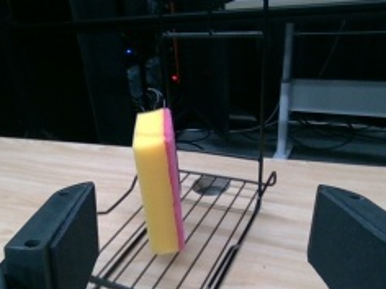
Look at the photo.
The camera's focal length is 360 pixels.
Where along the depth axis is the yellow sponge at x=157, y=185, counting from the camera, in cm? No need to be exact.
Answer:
Close to 28 cm.
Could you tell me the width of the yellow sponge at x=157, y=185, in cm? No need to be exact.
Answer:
I'd put it at 3 cm.
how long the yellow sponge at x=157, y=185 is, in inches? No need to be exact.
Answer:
Estimated 5 in.
